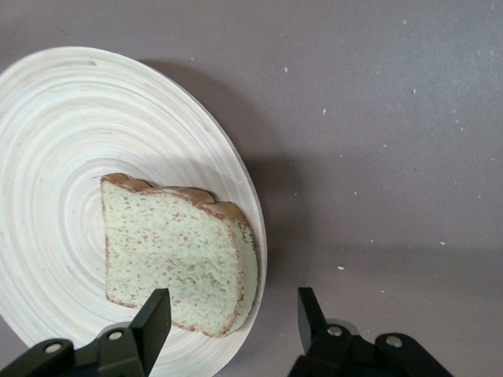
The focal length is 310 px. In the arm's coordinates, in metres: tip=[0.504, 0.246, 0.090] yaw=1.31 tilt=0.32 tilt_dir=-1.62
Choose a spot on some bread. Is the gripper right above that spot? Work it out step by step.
Bread: pixel (177, 239)
Where the gripper would land: (264, 255)
Gap right in the image ~ -0.069 m
Gap up in the image ~ 0.007 m
Image right, in the arm's axes = (cos(yaw), sin(yaw)) = (cos(1.31), sin(1.31)) = (0.258, 0.966)
Image up, in the arm's axes = (-sin(yaw), cos(yaw)) = (-0.966, 0.258)
Move = gap right * image right + gap up * image up = -0.069 * (0.258, 0.966) + 0.007 * (-0.966, 0.258) = (-0.025, -0.065) m
New position = tip + move = (0.504, 0.246) + (-0.025, -0.065) = (0.479, 0.181) m
Length of the move = sqrt((-0.025)**2 + (-0.065)**2) = 0.070 m
Lined up (within 0.02 m)? 0.070 >= 0.02, so no
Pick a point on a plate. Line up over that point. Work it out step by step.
Plate: pixel (88, 114)
Where the gripper would land: (264, 255)
Gap right in the image ~ -0.155 m
Gap up in the image ~ 0.107 m
Image right, in the arm's axes = (cos(yaw), sin(yaw)) = (cos(1.31), sin(1.31)) = (0.258, 0.966)
Image up, in the arm's axes = (-sin(yaw), cos(yaw)) = (-0.966, 0.258)
Move = gap right * image right + gap up * image up = -0.155 * (0.258, 0.966) + 0.107 * (-0.966, 0.258) = (-0.143, -0.122) m
New position = tip + move = (0.504, 0.246) + (-0.143, -0.122) = (0.361, 0.124) m
Length of the move = sqrt((-0.143)**2 + (-0.122)**2) = 0.188 m
Already lined up (within 0.02 m)? 0.188 >= 0.02, so no
